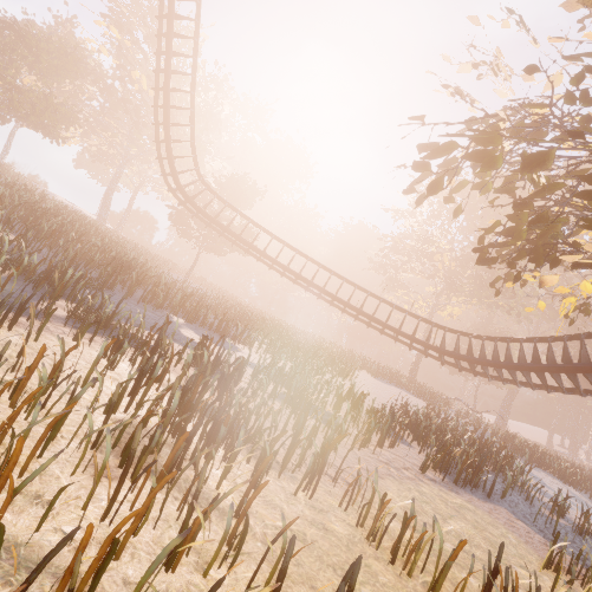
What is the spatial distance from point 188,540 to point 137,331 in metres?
8.08

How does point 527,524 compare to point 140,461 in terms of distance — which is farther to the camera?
point 527,524

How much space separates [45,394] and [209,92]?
4612 centimetres

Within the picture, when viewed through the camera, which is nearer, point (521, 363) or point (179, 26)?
point (521, 363)

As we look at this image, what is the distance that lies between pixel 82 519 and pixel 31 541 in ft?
1.45

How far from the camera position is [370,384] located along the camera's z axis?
29770 millimetres

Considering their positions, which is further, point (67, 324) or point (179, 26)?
point (179, 26)

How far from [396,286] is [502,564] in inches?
1545

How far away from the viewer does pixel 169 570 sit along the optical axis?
4.41 metres

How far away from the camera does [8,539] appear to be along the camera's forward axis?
4000 millimetres

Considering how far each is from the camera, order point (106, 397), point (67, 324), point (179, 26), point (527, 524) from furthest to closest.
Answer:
point (179, 26), point (527, 524), point (67, 324), point (106, 397)

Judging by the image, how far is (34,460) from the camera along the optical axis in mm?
5161

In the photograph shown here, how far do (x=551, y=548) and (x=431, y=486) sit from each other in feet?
10.1

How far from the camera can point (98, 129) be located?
145 feet

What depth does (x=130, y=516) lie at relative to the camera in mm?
3495

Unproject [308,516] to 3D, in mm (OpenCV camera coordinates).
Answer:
(254, 3801, 6842)

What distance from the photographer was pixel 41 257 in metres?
15.0

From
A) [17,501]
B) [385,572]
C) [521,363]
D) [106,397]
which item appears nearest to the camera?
[17,501]

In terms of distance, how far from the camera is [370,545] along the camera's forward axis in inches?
267

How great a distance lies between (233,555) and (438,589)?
136 inches

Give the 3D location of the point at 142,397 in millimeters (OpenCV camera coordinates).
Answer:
(-2936, 1920, 7625)

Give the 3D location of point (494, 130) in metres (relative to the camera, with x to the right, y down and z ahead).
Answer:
(3.86, -3.22, 6.92)

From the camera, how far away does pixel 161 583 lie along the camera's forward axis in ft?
14.1
